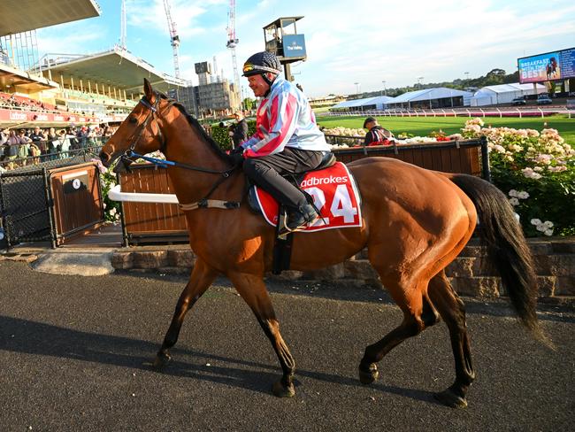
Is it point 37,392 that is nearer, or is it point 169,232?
point 37,392

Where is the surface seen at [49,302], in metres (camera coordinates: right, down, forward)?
(-3.03, 1.10, 5.68)

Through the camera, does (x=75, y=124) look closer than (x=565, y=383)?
No

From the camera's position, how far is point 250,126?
20766 mm

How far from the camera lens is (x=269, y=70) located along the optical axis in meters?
3.74

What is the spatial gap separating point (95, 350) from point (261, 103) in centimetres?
293

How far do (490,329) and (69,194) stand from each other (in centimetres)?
706

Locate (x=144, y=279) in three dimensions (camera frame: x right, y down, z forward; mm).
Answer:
(-2048, 907, 6375)

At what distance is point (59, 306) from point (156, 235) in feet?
6.51

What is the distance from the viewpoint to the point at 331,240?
3.76 metres

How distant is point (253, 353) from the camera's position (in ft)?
14.0

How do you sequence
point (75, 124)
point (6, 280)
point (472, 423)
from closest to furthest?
point (472, 423), point (6, 280), point (75, 124)

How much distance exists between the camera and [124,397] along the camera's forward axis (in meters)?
3.61

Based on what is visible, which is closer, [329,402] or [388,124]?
[329,402]

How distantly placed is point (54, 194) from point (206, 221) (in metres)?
4.96

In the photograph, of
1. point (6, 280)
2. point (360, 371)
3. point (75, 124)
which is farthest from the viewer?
point (75, 124)

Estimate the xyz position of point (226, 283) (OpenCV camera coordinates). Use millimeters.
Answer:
(-836, 933, 6133)

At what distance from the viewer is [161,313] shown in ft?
17.2

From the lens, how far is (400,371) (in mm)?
3885

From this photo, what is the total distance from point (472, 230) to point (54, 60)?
208ft

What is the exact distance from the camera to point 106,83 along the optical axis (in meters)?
76.7

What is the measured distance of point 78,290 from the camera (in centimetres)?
604

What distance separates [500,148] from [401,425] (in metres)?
4.77
